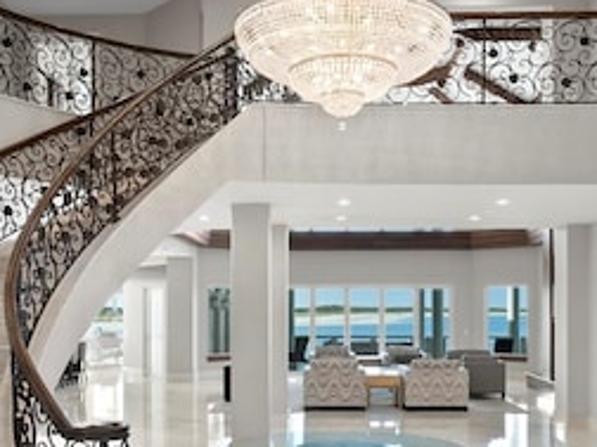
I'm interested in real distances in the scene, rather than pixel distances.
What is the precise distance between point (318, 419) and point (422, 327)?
10117mm

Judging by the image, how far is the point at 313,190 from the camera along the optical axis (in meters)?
9.00

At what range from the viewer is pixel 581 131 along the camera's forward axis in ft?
27.2

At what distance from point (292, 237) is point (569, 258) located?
9.37m

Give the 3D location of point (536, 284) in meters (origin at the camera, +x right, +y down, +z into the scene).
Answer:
(6.01, 1.58, 20.19)

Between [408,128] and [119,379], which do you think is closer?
[408,128]

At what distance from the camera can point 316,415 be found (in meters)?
12.9

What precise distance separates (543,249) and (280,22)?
1539 cm

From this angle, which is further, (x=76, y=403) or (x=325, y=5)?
(x=76, y=403)

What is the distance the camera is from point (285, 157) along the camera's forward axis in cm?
841

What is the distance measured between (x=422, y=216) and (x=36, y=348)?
654cm

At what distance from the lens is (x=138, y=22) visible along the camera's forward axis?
46.1 feet

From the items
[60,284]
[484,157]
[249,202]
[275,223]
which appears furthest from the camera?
[275,223]

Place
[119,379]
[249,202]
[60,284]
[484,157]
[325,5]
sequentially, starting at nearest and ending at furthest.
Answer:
[325,5], [60,284], [484,157], [249,202], [119,379]

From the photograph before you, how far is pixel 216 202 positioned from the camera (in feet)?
32.7

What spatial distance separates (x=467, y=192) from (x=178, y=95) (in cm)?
330

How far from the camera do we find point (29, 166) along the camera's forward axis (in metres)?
9.02

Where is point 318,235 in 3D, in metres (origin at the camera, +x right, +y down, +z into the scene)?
(0.52, 0.34, 20.84)

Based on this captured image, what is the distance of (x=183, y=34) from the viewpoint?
525 inches

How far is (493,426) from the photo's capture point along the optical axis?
468 inches

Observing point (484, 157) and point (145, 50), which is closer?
point (484, 157)

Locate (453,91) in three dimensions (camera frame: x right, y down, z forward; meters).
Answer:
(2.02, -1.70, 10.59)

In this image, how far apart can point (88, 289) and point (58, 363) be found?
0.69 m
